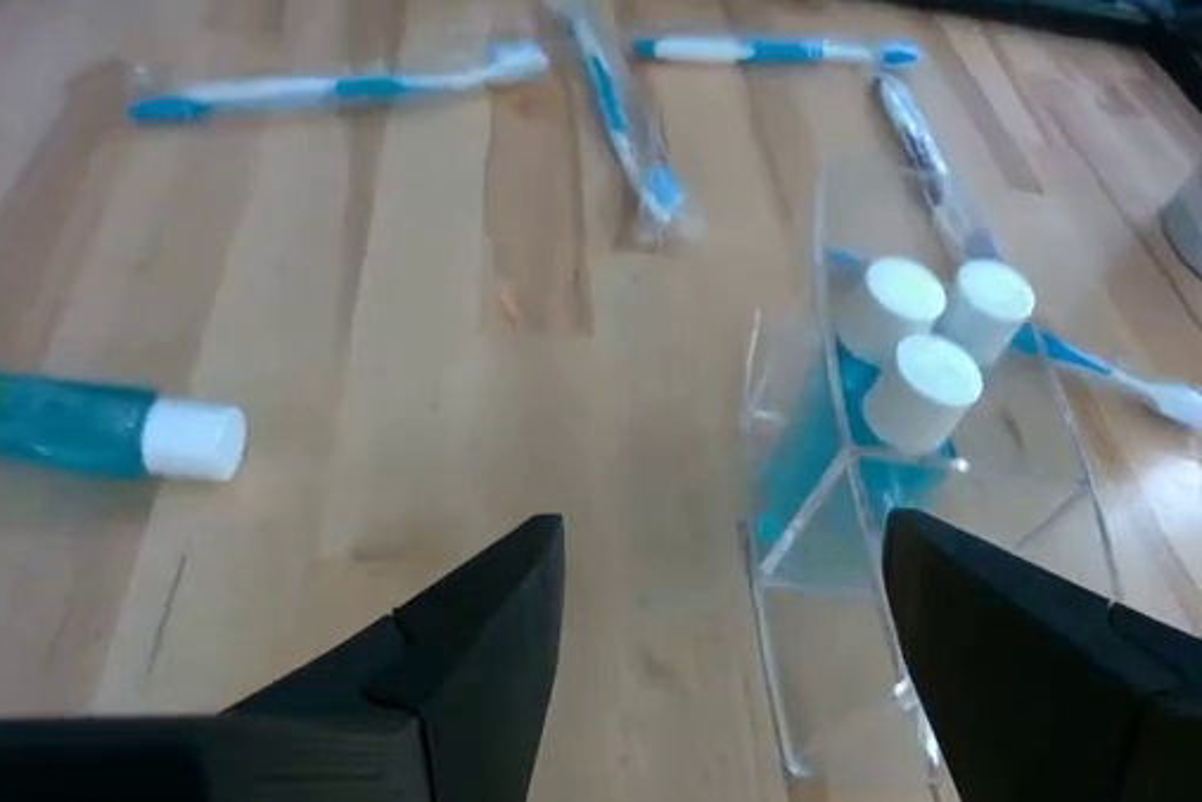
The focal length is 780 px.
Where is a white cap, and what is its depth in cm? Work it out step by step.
Position in the image: (193, 440)
Endpoints: (189, 477), (197, 401)
Apparent size = sqrt((197 - 189)^2 + (477 - 401)^2) = 76 px
Real size: about 2.2 cm
Depth = focal length * real size / apparent size = 780 * 2.2 / 76 = 22.6 cm
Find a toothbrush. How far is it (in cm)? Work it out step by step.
Position in the image: (188, 105)
Endpoints: (129, 115), (545, 60)
Apparent size = sqrt((545 - 129)^2 + (115 - 60)^2) = 420 px
Real size: about 18.7 cm
Depth = focal length * real size / apparent size = 780 * 18.7 / 420 = 34.7 cm
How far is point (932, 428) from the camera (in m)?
0.186
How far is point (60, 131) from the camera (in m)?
0.300
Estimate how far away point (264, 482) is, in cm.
23.3
